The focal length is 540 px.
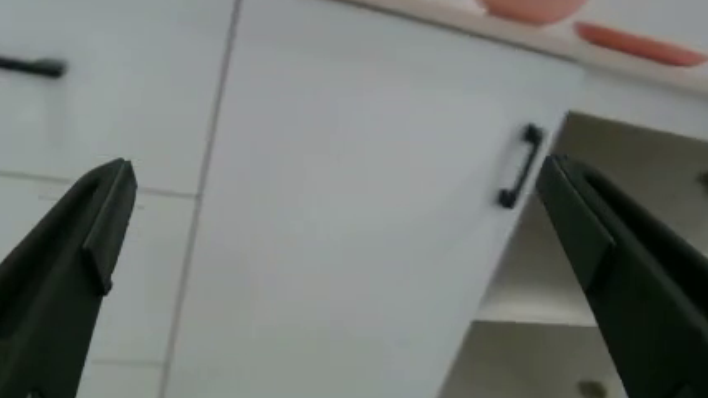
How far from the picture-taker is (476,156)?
640 millimetres

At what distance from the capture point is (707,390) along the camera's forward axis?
0.268 feet

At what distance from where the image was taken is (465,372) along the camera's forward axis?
105.9 centimetres

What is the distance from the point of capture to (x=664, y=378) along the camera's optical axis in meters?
0.092

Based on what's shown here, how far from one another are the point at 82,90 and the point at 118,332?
27.2 centimetres

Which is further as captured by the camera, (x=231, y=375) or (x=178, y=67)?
(x=231, y=375)

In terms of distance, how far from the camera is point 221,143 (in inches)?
21.05

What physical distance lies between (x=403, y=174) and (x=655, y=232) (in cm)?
51.4

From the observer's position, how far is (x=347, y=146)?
1.904 ft

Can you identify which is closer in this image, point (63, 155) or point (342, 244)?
point (63, 155)

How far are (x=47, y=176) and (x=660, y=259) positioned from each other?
1.727 feet

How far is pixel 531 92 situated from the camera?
24.72 inches

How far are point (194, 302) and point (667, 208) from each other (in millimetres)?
757

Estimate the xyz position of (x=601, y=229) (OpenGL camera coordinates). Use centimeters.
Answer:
(4.6, -0.6, -10.9)

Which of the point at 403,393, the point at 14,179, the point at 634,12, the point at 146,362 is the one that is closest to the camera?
the point at 14,179

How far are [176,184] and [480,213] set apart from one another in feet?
1.171

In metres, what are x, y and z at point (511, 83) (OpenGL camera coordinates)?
(0.167, 0.124, -0.615)

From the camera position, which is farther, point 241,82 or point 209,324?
point 209,324

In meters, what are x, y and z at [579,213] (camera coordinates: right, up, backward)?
(0.046, -0.003, -0.118)

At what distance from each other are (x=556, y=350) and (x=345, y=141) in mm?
718

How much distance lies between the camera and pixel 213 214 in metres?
0.563

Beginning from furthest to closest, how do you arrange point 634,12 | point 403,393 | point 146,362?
point 634,12 > point 403,393 > point 146,362

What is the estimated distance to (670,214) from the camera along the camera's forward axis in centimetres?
92.3
